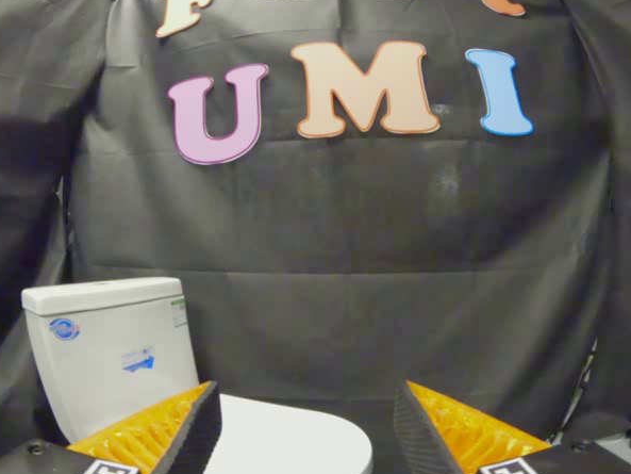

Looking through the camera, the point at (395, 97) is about 29.5 in away.
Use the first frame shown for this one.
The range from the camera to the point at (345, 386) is 30.8 in.
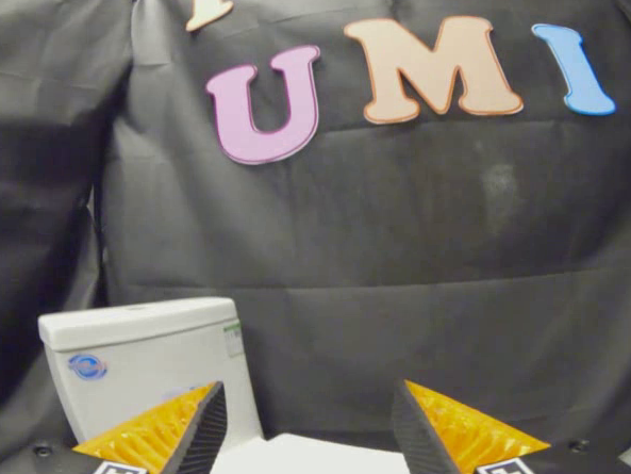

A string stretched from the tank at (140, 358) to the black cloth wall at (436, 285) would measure 20.7 in.
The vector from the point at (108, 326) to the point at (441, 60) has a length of 31.1 in.
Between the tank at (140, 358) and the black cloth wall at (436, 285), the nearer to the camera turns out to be the tank.
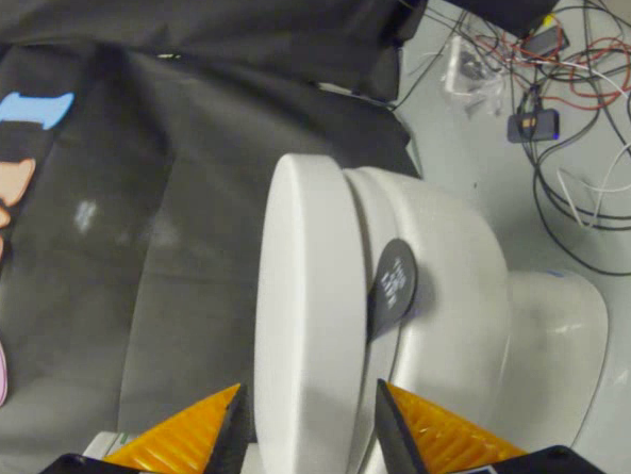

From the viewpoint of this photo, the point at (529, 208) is 16.9 in away.
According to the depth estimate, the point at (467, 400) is 5.2 in from the camera.
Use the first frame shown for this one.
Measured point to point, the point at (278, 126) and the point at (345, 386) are 29.4 in apart.
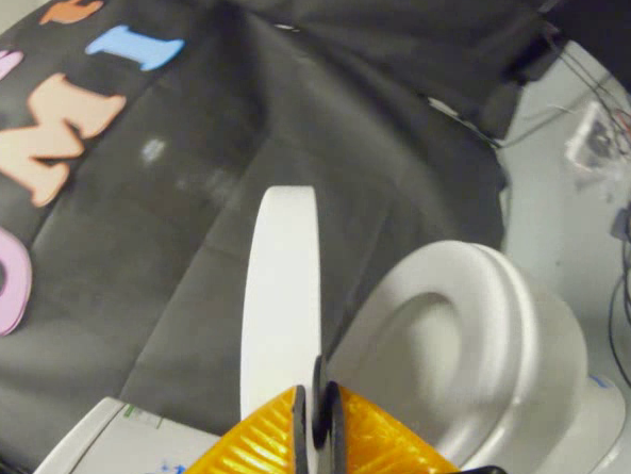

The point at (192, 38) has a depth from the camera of 29.8 in.
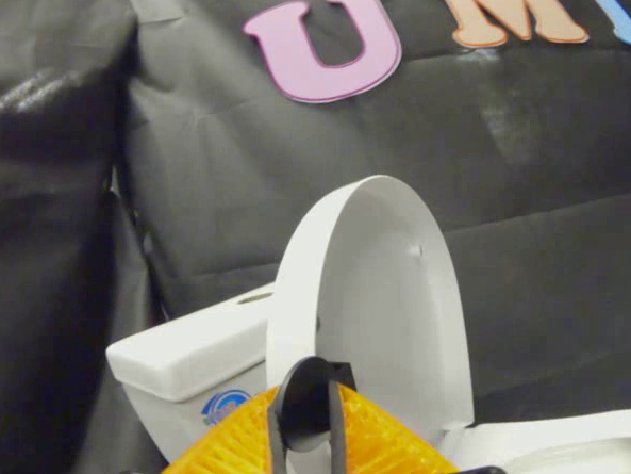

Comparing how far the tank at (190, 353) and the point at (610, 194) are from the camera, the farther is the point at (610, 194).
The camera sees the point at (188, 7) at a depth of 25.2 in.
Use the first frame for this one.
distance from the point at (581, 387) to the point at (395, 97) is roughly 40.8 in
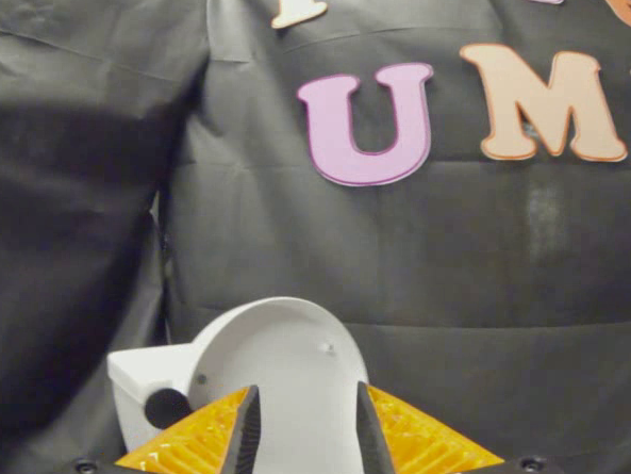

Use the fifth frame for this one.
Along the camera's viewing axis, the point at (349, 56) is 22.7 in out.
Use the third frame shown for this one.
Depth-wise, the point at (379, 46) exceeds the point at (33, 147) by 10.5 in.
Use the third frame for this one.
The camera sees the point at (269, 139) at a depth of 33.9 in.
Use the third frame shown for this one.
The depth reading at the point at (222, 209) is 29.5 in.
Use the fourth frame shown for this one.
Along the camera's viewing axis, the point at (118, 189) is 24.8 in out.
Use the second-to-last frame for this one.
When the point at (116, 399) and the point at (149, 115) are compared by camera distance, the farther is the point at (149, 115).
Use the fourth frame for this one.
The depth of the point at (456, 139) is 36.0 in.
